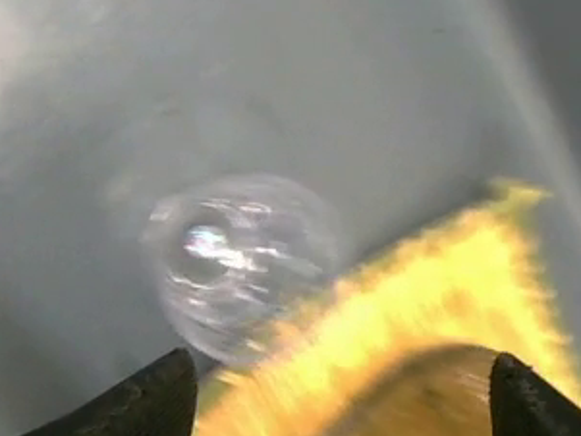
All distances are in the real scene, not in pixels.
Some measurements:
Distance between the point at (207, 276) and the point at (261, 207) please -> 3.7cm
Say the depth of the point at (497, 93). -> 36.4cm
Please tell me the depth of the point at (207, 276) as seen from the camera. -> 32.2cm
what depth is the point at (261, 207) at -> 32.8cm
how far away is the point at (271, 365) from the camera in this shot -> 32.4cm
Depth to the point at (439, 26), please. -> 34.9cm
